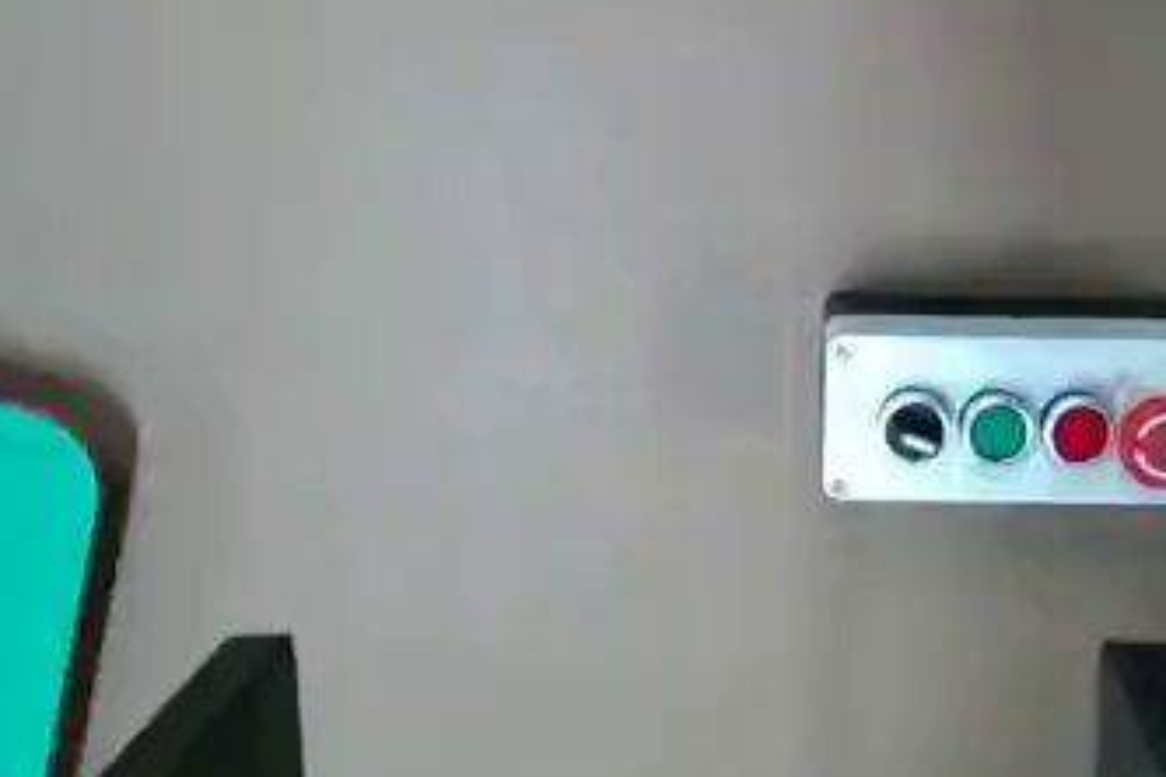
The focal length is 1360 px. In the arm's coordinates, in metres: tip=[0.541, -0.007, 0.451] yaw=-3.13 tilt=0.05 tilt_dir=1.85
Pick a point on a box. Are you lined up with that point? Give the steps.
Box: pixel (1031, 404)
Where the gripper would land: (765, 160)
Error right in the image ≈ 0.109 m
Error up in the image ≈ -0.091 m
Image right, in the arm's axes = (cos(yaw), sin(yaw)) = (cos(-3.13), sin(-3.13)) = (-1.000, -0.012)
Image up, in the arm's axes = (-sin(yaw), cos(yaw)) = (0.012, -1.000)
Move = error right × image right + error up × image up = 0.109 × (-1.000, -0.012) + (-0.091) × (0.012, -1.000) = (-0.110, 0.090) m
Target = tip + move = (0.541, -0.007) + (-0.110, 0.090) = (0.431, 0.083) m
Length of the move = √((-0.110)² + 0.090²) = 0.142 m
Lined up (within 0.02 m)? 0.142 ≥ 0.02, so no
